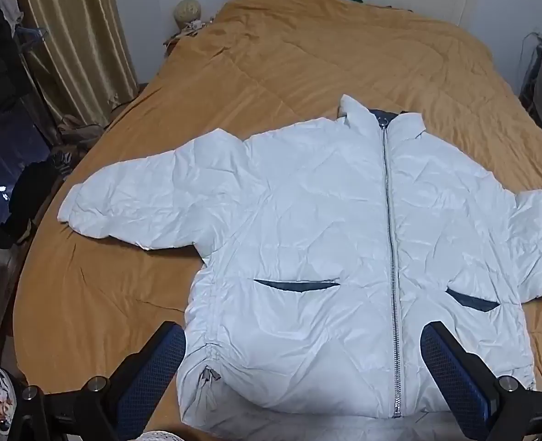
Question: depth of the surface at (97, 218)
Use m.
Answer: 0.503 m

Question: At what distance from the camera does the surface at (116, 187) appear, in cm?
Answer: 55.2 cm

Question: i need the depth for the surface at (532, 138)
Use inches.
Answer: 25.9 in

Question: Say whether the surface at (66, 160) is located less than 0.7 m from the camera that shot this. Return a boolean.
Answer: false

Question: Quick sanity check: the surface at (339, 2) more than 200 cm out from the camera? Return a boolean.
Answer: false

